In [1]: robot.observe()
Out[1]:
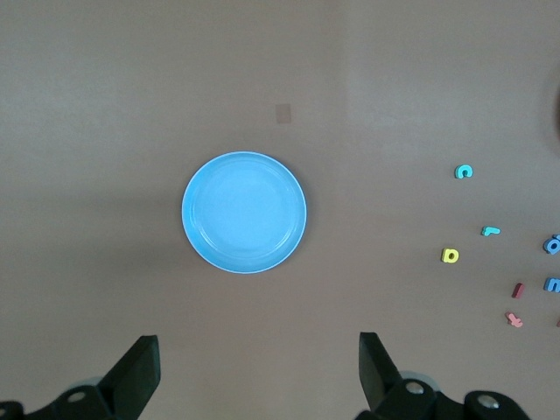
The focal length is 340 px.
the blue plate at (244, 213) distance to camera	56.1 cm
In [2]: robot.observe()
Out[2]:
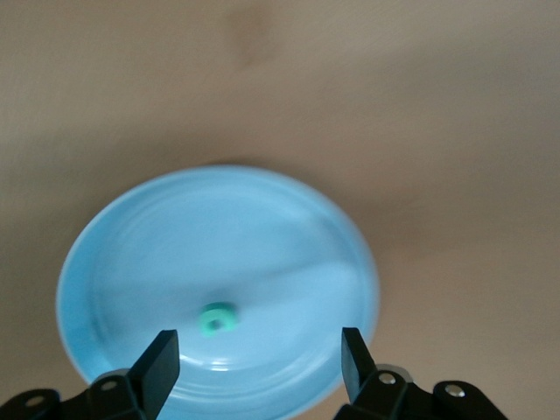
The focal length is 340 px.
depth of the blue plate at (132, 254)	21.6 cm
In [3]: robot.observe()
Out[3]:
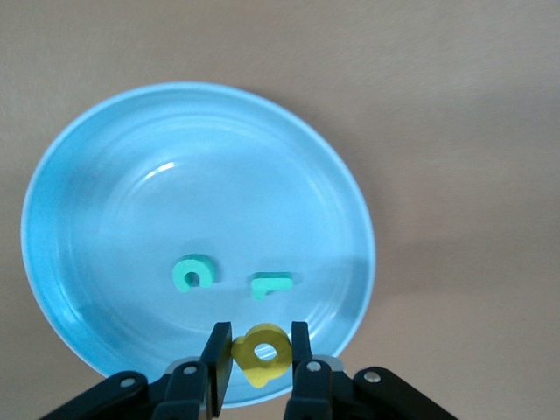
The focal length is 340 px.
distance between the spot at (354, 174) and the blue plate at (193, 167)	9.3 cm
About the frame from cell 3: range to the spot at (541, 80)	18.1 cm
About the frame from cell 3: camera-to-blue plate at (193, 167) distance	19.5 cm
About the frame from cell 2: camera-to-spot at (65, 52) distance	17.9 cm
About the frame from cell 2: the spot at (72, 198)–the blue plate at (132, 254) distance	4.8 cm
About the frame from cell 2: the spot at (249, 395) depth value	25.9 cm
